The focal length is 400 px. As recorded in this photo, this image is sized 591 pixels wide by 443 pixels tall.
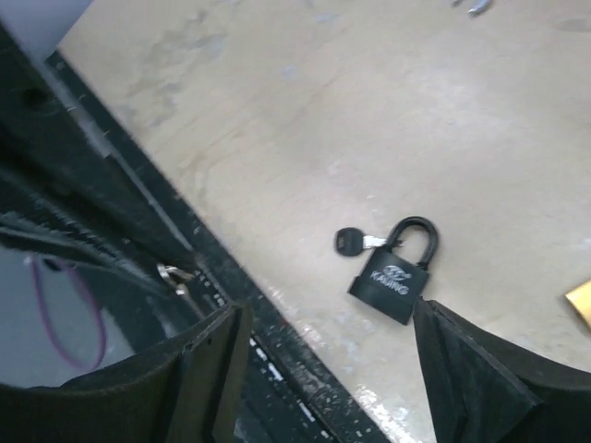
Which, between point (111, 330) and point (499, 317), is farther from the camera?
point (111, 330)

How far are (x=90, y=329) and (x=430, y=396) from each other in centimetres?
44.1

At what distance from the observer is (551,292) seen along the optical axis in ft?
0.96

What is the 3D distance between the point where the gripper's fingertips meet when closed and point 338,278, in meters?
0.22

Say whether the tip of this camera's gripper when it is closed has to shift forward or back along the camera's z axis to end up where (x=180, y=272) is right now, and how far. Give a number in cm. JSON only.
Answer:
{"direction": "forward", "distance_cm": 2.1}

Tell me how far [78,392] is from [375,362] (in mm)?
320

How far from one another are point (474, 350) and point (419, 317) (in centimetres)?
5.0

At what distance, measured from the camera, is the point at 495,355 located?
0.08 meters

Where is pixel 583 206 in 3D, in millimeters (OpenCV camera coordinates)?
(230, -12, 296)

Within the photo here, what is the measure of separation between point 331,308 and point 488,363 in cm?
29.4

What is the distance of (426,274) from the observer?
1.038 ft

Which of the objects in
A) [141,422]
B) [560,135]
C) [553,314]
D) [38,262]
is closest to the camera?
[141,422]

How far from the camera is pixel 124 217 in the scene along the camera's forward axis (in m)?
0.15

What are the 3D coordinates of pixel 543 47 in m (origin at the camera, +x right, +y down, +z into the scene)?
(0.220, -0.155, 0.334)

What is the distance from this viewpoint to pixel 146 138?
50.2cm

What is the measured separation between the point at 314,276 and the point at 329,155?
120 millimetres

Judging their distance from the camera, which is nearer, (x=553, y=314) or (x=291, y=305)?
(x=553, y=314)

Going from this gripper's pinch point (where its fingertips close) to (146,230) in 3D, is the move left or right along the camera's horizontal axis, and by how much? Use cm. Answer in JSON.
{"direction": "left", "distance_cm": 7.0}

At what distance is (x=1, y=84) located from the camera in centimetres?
12.8

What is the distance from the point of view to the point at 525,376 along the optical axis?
0.07 meters

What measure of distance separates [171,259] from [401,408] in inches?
9.91

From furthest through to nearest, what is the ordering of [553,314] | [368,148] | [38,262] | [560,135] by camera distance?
[38,262] → [368,148] → [560,135] → [553,314]

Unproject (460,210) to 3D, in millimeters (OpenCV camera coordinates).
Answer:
(143, -9, 335)

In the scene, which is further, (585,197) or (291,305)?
(291,305)

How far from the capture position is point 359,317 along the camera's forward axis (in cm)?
35.2

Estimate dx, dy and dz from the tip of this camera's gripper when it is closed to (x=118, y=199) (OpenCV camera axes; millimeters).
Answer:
(-78, -36, 5)

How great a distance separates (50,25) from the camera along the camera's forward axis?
0.62 m
